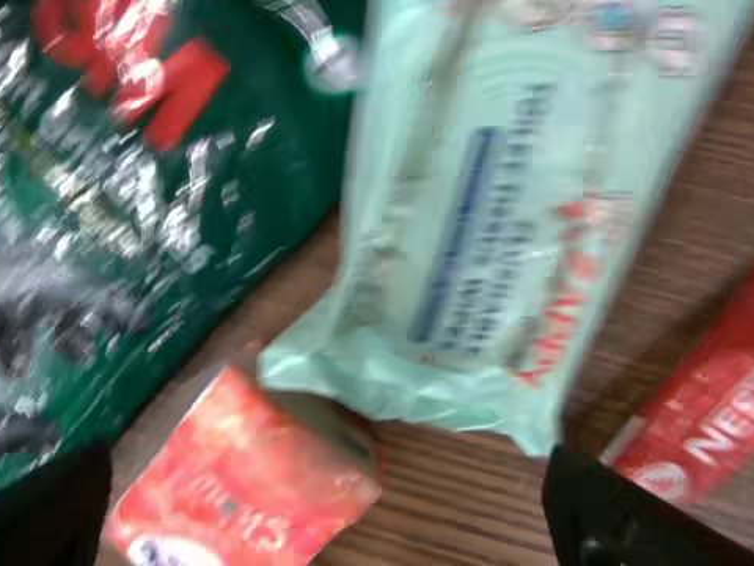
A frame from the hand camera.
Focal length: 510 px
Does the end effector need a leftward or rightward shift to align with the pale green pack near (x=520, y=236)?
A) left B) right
B
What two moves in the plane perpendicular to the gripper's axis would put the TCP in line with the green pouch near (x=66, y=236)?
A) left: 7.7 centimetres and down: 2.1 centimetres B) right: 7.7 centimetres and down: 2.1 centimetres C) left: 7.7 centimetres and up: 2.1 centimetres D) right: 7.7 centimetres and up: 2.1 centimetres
C
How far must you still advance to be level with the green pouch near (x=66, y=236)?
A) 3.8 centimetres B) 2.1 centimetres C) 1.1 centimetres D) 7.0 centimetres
D
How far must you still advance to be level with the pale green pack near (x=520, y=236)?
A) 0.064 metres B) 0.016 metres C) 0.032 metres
C
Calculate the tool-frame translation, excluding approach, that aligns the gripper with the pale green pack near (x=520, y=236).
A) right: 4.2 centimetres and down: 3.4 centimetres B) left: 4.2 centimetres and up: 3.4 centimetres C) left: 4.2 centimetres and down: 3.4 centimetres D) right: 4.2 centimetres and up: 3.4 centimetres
D
